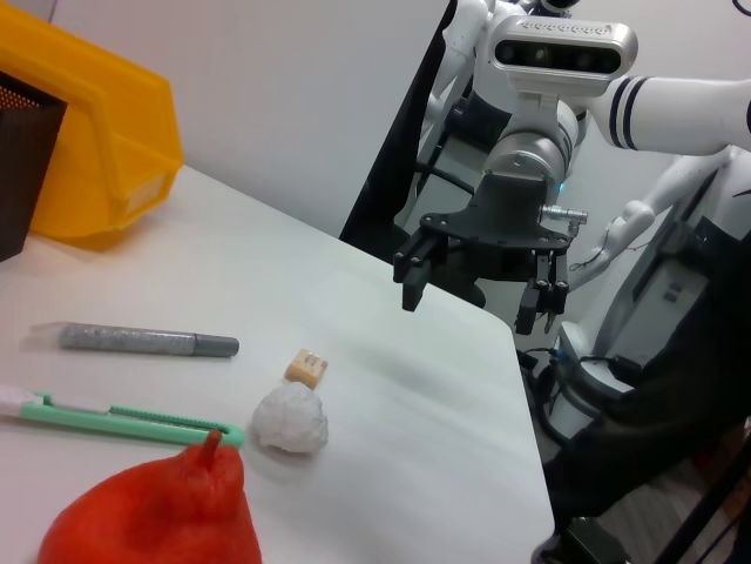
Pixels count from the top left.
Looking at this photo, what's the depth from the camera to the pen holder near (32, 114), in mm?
Approximately 423mm.

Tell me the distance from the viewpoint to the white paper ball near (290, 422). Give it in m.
It's 0.399m away.

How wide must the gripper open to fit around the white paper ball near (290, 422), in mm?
Something like 42mm.

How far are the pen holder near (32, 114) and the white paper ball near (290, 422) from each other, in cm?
Looks like 23.5cm.

